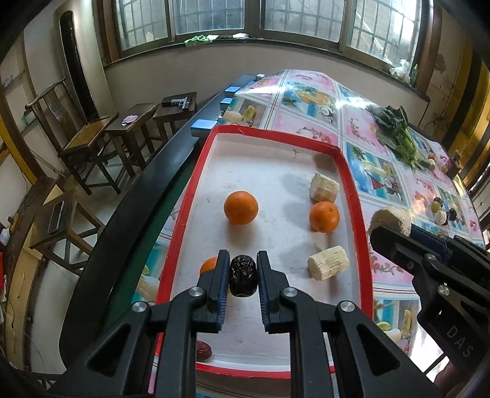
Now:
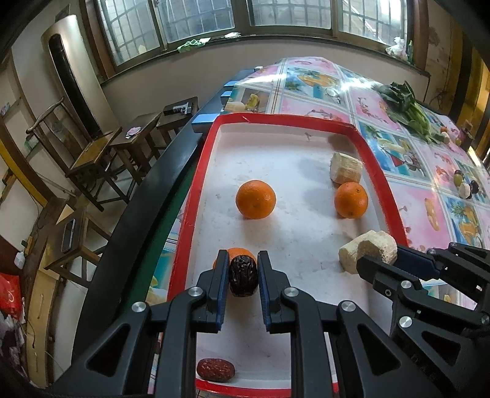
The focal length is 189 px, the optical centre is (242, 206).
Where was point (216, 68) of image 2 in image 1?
[219, 66]
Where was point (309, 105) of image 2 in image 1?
[301, 122]
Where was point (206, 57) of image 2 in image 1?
[211, 54]
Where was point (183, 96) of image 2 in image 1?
[183, 89]
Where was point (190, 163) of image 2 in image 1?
[185, 164]
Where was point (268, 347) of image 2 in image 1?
[240, 334]
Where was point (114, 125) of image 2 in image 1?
[111, 109]
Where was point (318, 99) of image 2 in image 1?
[311, 117]
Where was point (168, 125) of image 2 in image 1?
[165, 118]
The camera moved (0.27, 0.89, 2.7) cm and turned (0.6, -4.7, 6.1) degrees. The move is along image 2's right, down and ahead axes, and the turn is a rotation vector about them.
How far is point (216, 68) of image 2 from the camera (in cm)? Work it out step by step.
In image 1: (219, 66)
Lens distortion: too large to triangulate
Estimated depth ≈ 98.4 cm
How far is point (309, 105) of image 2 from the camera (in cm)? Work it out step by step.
In image 1: (301, 122)
Lens distortion: too large to triangulate
Estimated depth ≈ 26.6 cm
